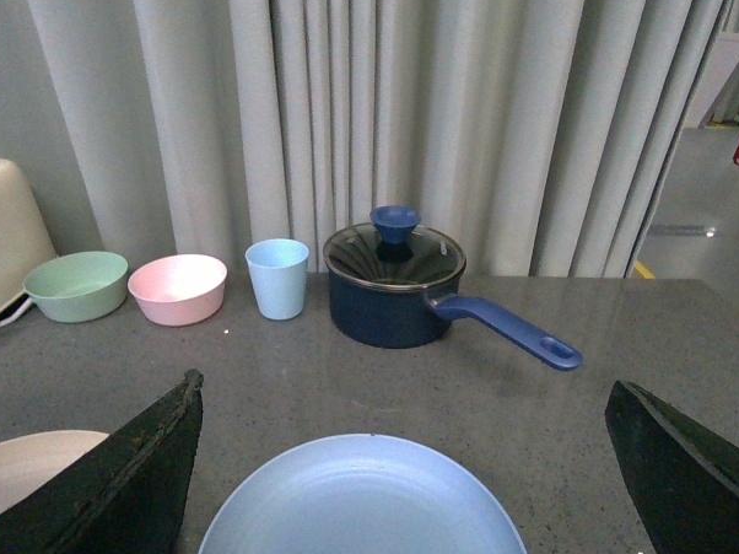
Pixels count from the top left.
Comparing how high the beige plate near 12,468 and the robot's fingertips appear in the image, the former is lower.
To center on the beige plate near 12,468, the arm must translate left.
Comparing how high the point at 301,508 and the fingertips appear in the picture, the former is lower.
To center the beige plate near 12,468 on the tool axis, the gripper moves 29.0 cm left and 25.4 cm down.
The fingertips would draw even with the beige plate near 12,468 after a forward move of 18.7 cm.
